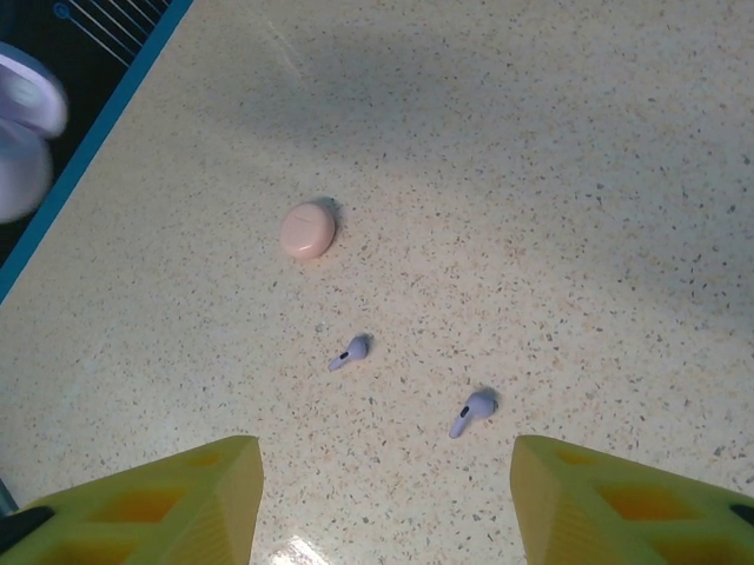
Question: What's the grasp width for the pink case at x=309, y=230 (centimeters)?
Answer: The pink case at x=309, y=230: about 4.6 cm.

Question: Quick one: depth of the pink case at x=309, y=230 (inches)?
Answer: About 14.4 in from the camera.

